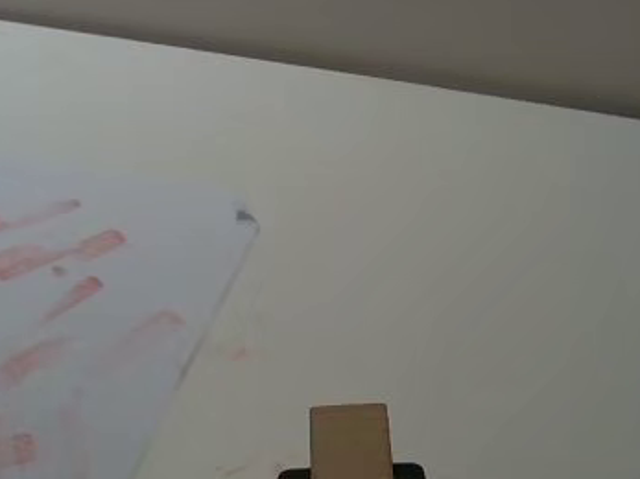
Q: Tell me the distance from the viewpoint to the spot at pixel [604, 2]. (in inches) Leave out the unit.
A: 13.6
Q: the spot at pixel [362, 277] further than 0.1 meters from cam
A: Yep.
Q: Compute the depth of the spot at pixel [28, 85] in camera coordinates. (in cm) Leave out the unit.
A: 43.2
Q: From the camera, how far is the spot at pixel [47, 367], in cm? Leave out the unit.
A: 29.9
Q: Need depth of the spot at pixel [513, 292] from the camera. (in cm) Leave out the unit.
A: 30.6
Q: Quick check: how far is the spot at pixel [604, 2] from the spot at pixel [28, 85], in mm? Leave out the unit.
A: 315
